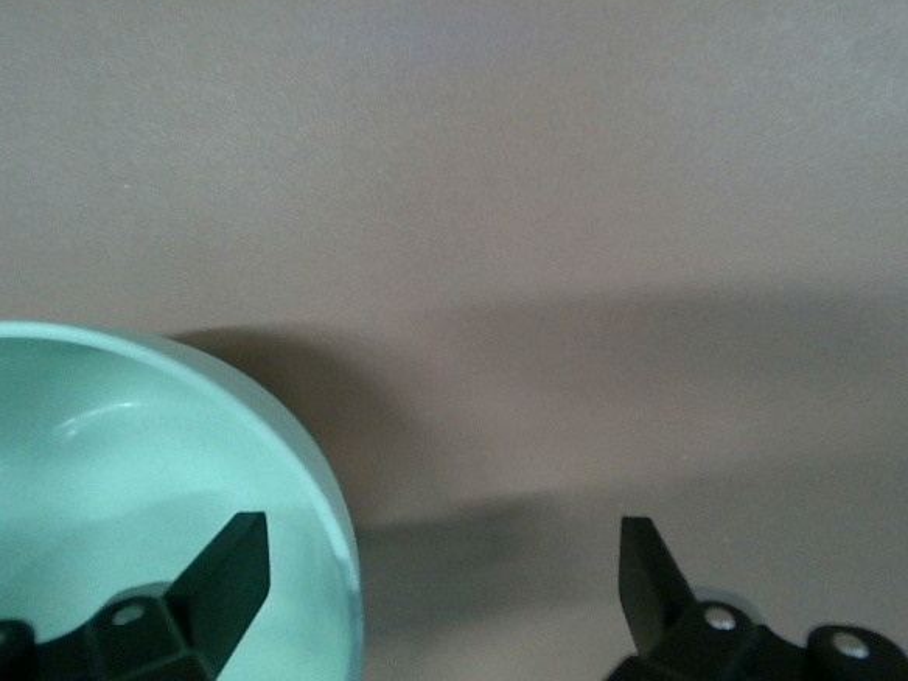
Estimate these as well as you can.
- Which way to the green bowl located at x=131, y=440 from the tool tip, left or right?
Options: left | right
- left
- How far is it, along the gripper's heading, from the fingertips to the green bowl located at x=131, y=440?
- 14 millimeters
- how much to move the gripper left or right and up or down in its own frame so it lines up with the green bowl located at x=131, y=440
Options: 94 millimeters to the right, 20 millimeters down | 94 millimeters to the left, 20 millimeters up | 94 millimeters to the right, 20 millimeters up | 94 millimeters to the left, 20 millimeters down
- 94 millimeters to the left, 20 millimeters up
